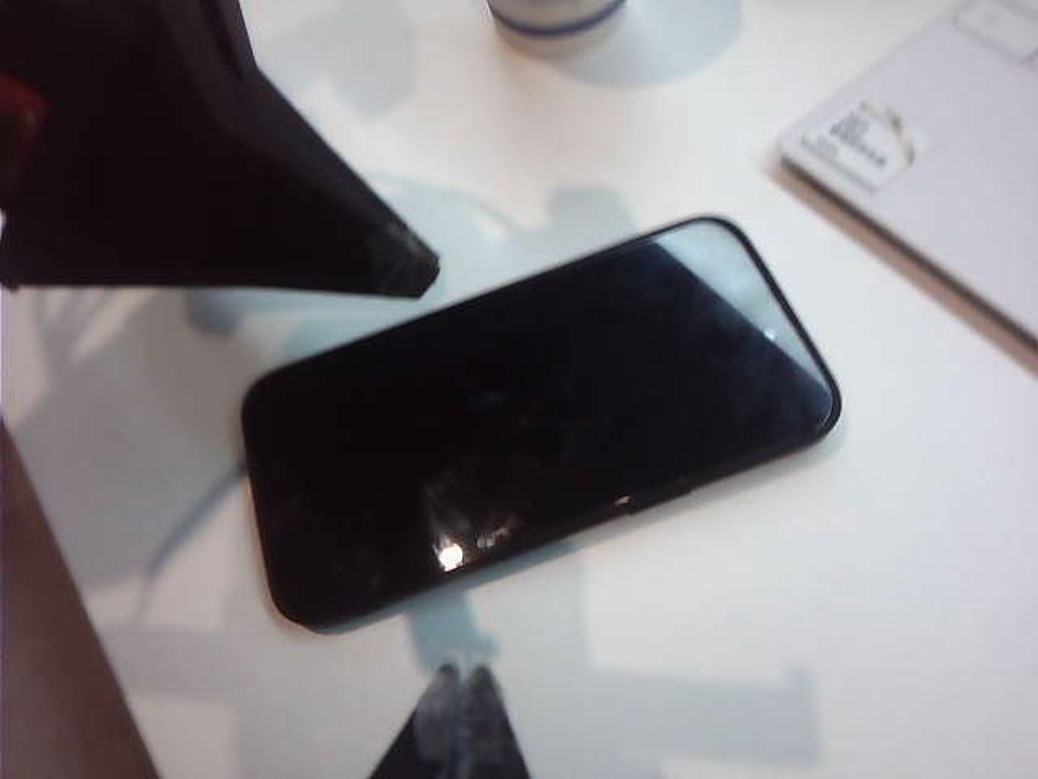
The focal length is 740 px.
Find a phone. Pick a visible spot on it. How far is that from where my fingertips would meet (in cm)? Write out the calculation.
Where the fingertips would meet: at (459, 674), depth ≈ 9.6 cm
Phone: at (524, 414), depth ≈ 21.1 cm
Ahead = object depth − fingertip depth = 21.1 − 9.6 = 11.5 cm
Right of the fingertips ≈ 0.8 cm
Down from the fingertips ≈ -2.9 cm
Distance = √(ahead² + right² + down²) = √(11.5² + 0.8² + (-2.9)²) = 11.9 cm
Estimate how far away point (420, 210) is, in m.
0.261
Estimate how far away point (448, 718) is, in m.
0.086
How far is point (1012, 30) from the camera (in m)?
0.252
